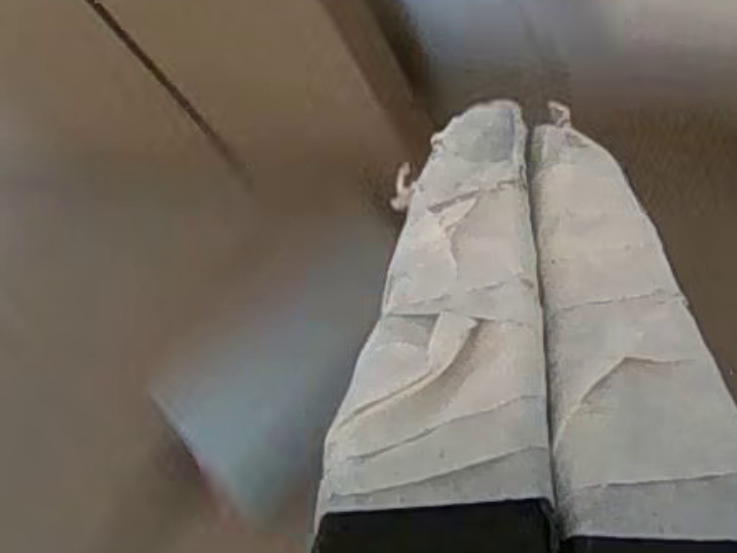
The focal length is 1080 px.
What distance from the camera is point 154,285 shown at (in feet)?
3.014

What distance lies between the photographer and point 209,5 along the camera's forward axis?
2.113 ft

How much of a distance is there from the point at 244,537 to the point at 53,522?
16.1 centimetres

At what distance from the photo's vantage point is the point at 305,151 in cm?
83.2

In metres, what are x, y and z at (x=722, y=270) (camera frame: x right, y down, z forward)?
(0.260, -0.005, 0.786)

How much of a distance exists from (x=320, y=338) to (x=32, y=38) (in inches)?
11.41

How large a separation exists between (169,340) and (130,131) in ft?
0.565

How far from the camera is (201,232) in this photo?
92.4 centimetres

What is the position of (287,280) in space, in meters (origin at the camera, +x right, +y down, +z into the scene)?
(-0.060, 0.002, 0.823)

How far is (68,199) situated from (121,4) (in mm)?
346

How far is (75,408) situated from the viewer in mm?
901

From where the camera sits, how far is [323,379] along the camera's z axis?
2.557 feet

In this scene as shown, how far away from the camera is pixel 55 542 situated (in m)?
0.865

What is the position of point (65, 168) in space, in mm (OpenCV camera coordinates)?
(-268, -97, 968)

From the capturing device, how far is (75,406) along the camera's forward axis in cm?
90.2

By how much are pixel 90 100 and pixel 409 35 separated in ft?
0.826

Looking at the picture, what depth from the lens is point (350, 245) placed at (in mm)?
819

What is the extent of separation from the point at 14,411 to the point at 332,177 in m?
0.326
